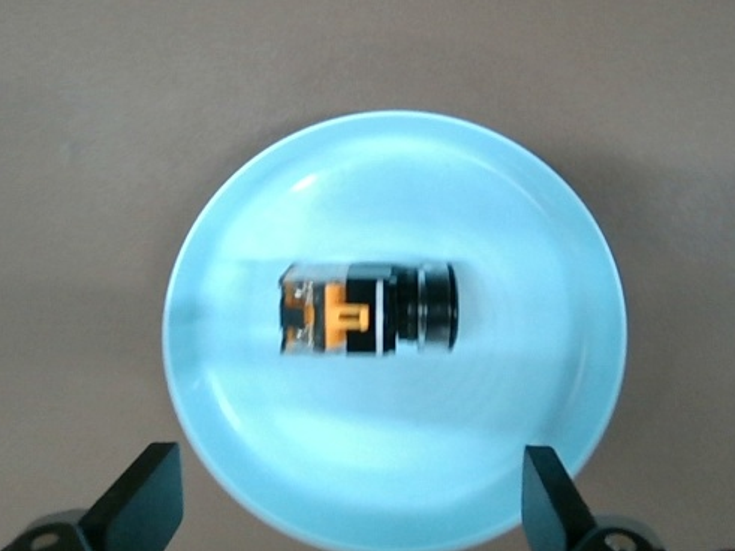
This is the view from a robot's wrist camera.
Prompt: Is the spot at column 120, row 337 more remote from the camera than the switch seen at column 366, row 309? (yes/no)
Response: yes

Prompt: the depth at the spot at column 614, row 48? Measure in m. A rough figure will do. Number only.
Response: 0.23

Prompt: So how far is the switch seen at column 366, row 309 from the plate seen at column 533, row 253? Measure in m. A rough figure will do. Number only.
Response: 0.07

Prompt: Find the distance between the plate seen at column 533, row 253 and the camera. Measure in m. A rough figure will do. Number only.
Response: 0.23

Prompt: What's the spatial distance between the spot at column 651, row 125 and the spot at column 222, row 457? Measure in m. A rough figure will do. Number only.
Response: 0.23

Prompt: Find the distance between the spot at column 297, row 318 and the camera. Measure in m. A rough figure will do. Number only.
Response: 0.22

